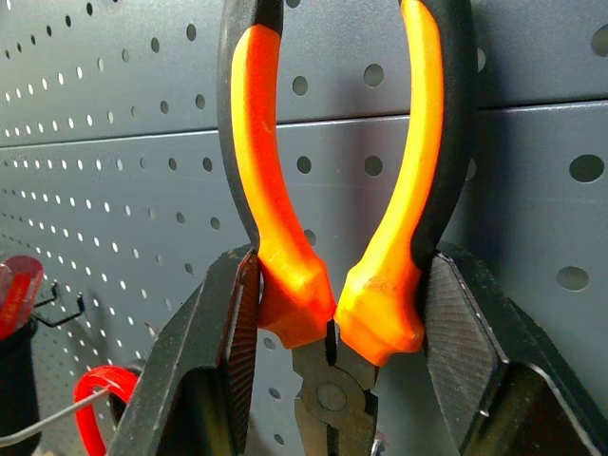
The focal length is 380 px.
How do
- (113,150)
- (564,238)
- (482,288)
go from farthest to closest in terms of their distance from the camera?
(113,150)
(564,238)
(482,288)

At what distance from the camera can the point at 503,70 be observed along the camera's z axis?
0.094 m

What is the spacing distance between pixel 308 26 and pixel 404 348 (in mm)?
103

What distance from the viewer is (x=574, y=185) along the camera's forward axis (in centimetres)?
9.3

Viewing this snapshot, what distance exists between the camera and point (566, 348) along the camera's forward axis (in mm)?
105

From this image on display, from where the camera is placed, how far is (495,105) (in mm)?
98

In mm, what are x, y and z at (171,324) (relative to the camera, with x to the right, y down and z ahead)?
(-24, 18, 71)

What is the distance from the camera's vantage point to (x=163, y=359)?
0.208 feet

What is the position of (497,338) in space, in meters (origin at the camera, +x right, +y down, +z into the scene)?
(0.032, 0.018, 0.061)

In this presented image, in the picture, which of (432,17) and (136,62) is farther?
(136,62)

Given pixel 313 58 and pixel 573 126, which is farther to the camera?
pixel 313 58

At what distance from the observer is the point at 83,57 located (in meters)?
0.203

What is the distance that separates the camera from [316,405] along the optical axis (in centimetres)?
9.8

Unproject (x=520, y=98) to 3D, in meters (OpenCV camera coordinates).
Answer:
(0.055, -0.033, 0.094)

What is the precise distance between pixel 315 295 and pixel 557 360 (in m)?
0.045

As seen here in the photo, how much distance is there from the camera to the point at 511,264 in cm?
10.7

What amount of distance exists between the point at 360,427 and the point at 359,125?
0.290ft

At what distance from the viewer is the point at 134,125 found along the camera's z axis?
0.192m

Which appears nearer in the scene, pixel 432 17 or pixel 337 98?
pixel 432 17

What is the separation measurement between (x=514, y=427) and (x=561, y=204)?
61 millimetres

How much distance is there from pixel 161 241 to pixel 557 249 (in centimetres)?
17.6

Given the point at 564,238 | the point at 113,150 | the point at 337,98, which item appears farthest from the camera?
the point at 113,150

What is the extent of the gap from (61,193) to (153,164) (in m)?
0.120
